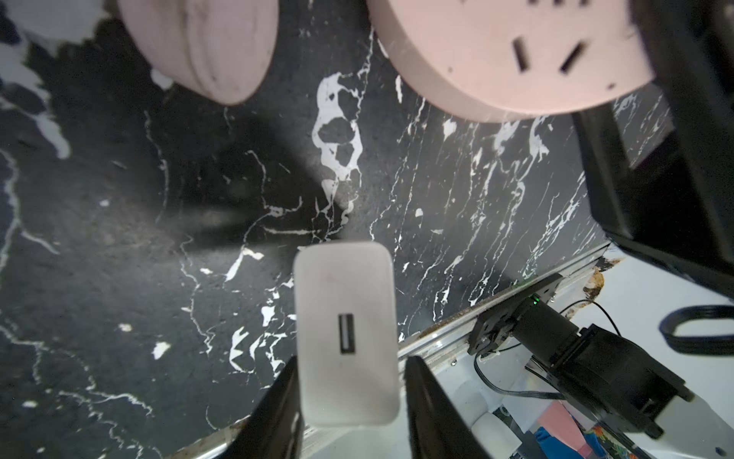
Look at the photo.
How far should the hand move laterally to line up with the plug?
0.4 centimeters to the left
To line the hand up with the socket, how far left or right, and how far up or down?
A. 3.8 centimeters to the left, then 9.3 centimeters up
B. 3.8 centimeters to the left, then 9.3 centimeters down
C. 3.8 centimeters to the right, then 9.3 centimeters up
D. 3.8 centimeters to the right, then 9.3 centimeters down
C
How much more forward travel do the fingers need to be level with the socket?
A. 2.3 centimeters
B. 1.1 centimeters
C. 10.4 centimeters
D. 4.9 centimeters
B
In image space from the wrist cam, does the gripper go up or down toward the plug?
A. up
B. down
A
